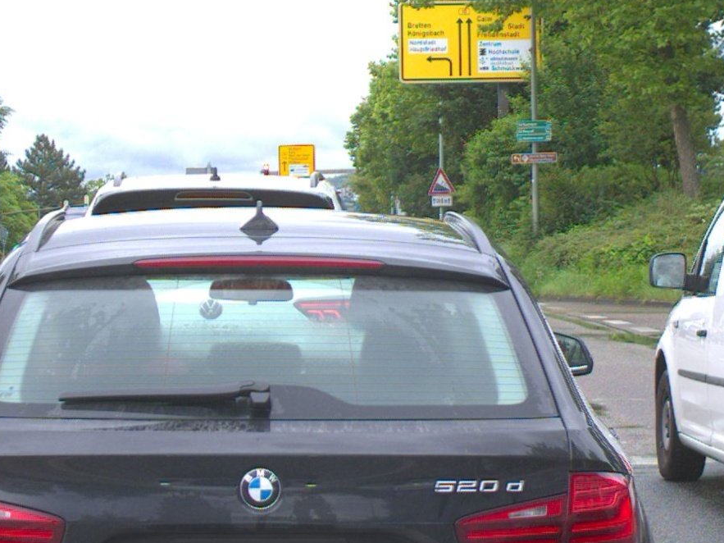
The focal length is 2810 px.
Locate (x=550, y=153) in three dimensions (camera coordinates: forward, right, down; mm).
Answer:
(60760, 4065, -2522)

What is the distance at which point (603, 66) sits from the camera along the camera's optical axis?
214 ft

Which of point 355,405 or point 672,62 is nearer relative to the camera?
point 355,405

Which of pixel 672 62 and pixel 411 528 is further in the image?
pixel 672 62

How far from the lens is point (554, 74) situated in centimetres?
7041

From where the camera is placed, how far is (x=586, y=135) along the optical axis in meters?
64.6

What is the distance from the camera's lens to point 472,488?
221 inches

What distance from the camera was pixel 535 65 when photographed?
70.3 meters

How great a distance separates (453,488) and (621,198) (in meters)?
55.4

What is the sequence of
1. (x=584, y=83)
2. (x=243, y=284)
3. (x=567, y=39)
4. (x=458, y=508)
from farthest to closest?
(x=567, y=39), (x=584, y=83), (x=243, y=284), (x=458, y=508)

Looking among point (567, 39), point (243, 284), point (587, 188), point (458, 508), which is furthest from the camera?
point (567, 39)

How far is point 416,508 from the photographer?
5.60 meters

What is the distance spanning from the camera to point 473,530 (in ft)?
18.5

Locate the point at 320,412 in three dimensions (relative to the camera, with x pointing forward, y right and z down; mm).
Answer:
(6395, -95, 319)

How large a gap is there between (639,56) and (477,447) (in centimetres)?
5513

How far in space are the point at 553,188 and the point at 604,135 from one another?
179 cm

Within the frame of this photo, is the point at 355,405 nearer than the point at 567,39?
Yes

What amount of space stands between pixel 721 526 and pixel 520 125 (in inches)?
2114

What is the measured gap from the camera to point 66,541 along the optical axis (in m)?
5.64

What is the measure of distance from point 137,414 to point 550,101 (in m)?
59.2

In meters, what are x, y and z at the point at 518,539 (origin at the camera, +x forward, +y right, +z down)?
(5.65, 0.31, 0.53)

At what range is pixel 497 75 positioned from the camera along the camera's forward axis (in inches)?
2768

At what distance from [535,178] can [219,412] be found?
59905 millimetres
